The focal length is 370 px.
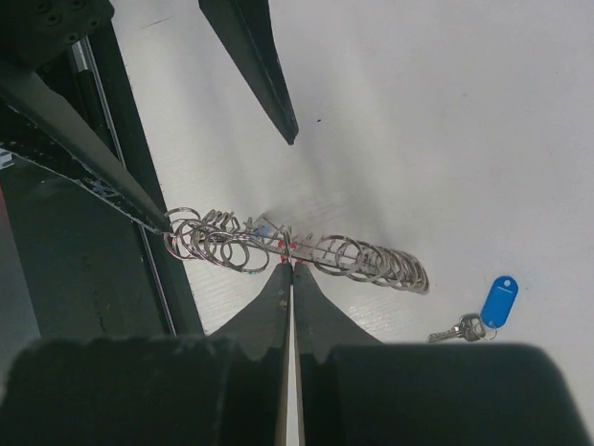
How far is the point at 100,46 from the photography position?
389 millimetres

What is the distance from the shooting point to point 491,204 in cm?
34.0

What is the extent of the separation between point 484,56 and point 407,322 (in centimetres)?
25.6

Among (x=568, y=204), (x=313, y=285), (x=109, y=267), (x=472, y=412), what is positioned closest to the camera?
(x=472, y=412)

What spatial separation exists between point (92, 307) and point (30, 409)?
1.298 ft

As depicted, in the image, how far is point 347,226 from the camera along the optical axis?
0.353 m

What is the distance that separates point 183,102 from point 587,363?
44.8 centimetres

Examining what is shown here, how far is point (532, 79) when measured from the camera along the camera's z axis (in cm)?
34.1

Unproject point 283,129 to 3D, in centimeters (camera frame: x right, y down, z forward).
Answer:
(-0.6, -3.8, 15.4)

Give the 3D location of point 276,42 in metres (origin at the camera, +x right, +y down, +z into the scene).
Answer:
(-0.020, -0.177, 0.368)

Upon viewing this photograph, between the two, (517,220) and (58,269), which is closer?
(517,220)

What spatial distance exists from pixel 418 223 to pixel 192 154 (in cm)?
22.8

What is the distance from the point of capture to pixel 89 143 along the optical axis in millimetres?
122

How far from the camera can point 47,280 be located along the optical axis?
0.378m

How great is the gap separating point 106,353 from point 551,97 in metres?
0.413

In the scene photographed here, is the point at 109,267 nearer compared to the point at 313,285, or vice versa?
the point at 313,285

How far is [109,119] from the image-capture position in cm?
38.4

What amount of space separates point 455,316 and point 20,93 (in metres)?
0.346

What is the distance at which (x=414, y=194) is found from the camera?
1.141 ft

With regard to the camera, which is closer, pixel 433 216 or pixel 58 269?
pixel 433 216

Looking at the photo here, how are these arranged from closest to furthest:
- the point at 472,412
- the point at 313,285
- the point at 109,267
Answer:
the point at 472,412 → the point at 313,285 → the point at 109,267

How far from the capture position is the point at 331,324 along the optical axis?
87mm

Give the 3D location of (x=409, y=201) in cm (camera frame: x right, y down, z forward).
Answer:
(10.5, -1.9, 34.8)
